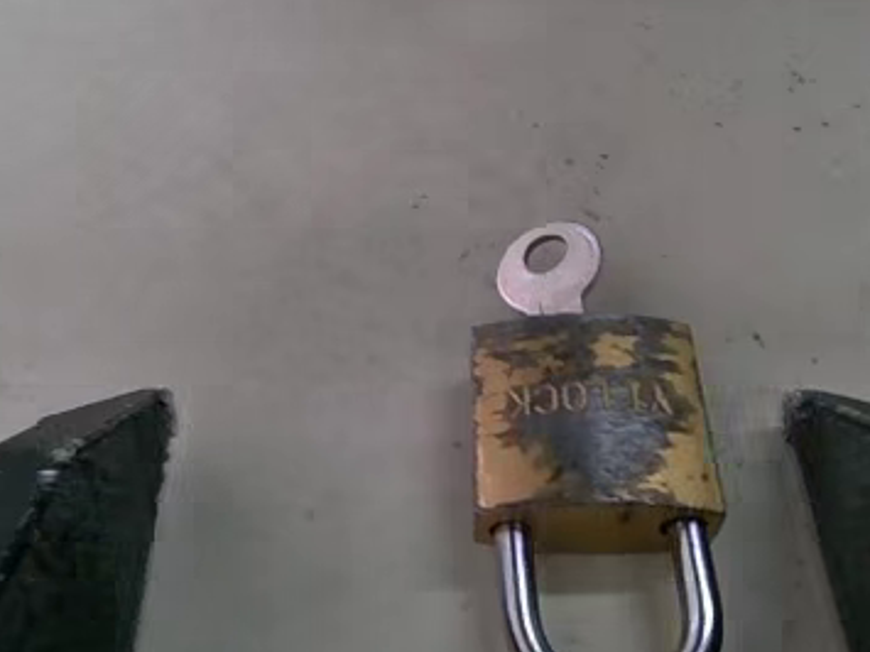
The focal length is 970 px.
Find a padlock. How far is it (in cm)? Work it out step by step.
Pixel: (589, 417)
Endpoints: (477, 475), (714, 467)
Size in pixels = sqrt((714 - 477)**2 + (475 - 467)**2) = 237 px
Real size ~ 2.3 cm
Distance from the camera = focal length * real size / size in pixels = 970 * 2.3 / 237 = 9.4 cm
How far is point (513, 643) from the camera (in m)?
0.091
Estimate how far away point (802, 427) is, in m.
0.102
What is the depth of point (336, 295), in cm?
11.9
